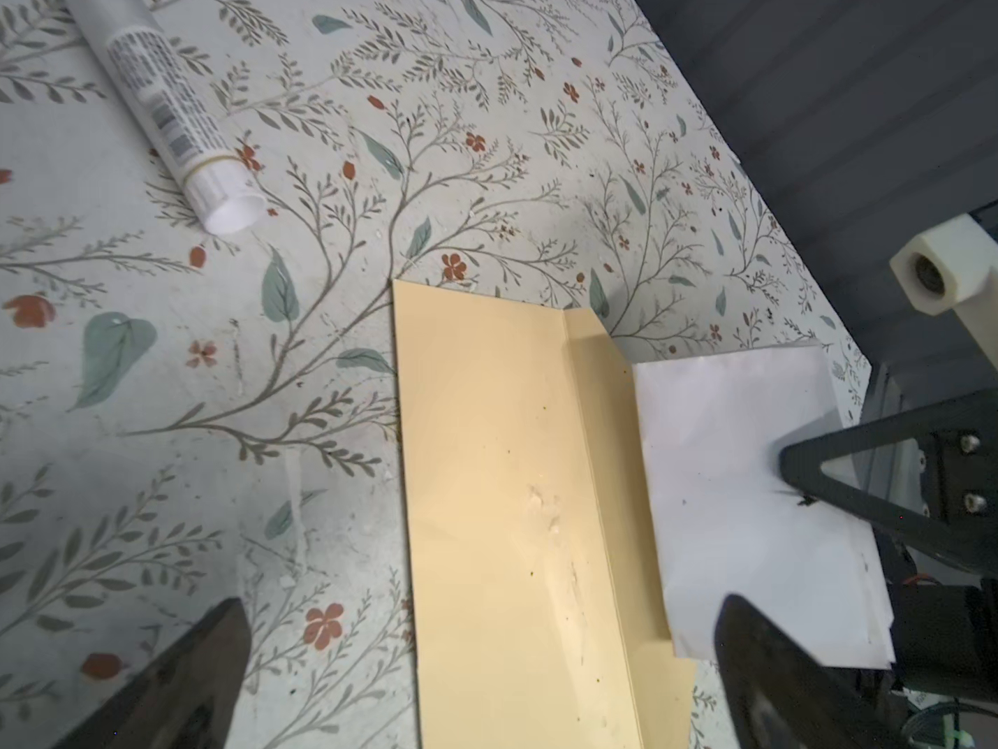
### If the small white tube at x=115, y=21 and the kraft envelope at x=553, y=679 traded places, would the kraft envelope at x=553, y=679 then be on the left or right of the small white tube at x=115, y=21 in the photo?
left

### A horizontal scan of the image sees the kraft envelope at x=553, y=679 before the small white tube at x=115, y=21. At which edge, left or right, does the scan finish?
left

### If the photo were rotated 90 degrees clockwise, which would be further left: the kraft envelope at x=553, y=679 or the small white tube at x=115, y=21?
the kraft envelope

